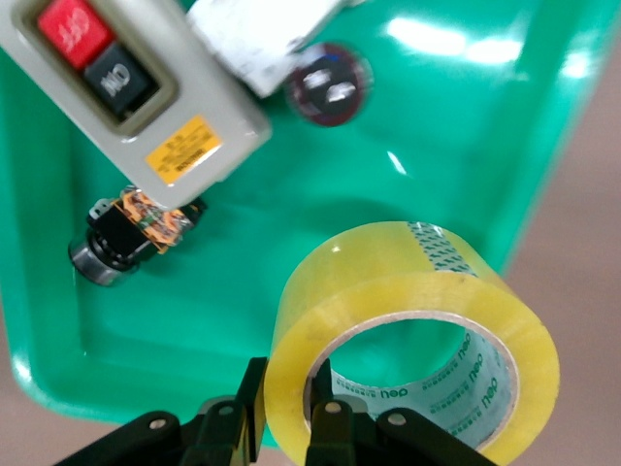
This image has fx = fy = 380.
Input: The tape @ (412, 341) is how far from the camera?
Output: 0.241 m
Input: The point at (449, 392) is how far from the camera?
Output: 0.164 m
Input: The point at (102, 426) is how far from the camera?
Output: 0.291 m
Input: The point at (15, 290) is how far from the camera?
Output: 0.203 m
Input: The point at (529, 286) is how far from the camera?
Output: 0.231 m
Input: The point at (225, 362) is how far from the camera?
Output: 0.259 m
